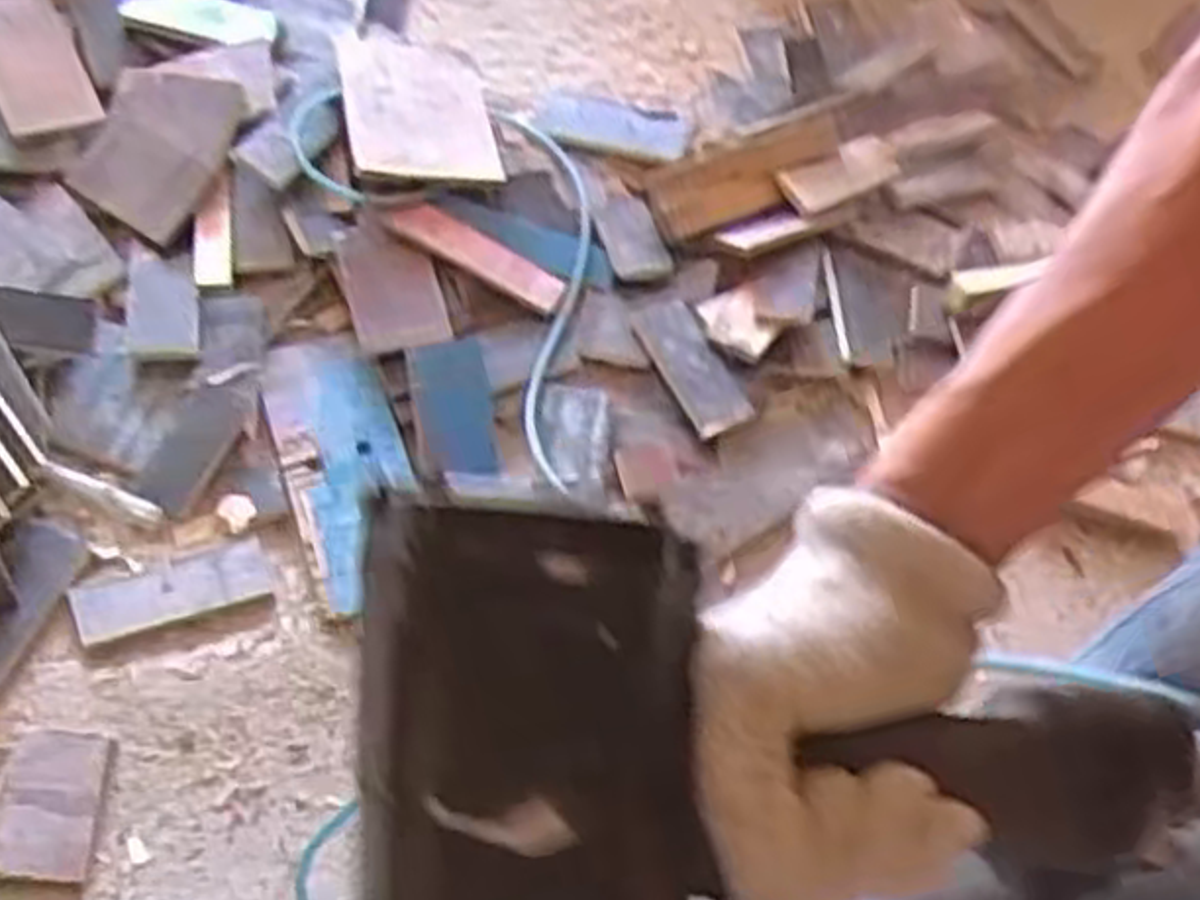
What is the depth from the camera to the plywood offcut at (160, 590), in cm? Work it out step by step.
Edge pixels: (72, 621), (270, 559)
Physical span across the line of sight ≈ 19.6 cm
Span in pixels = √((270 − 72)² + (621 − 559)²) = 207 px
Focal length ≈ 1390 px
Depth = focal length × physical span ÷ span in pixels = 1390 × 19.6 ÷ 207 = 131.6 cm
